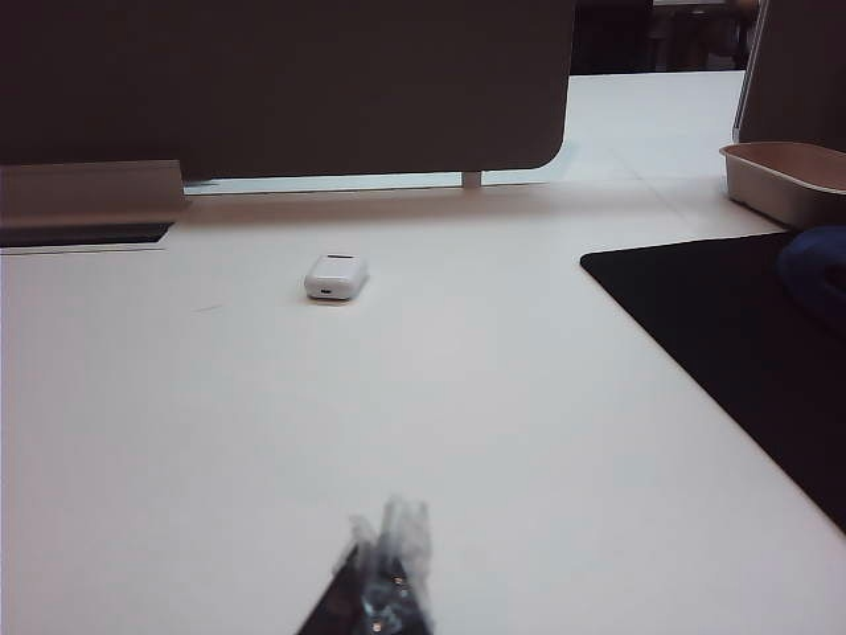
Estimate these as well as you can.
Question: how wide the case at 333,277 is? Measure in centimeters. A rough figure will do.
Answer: 5 centimeters, roughly.

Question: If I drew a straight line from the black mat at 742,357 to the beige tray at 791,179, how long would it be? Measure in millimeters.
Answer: The distance is about 249 millimeters.

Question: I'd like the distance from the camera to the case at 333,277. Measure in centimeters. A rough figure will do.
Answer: Roughly 47 centimeters.

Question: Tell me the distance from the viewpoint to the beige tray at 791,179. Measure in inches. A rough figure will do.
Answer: Depth: 22 inches.

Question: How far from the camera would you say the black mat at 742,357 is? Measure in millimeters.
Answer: 395 millimeters or so.

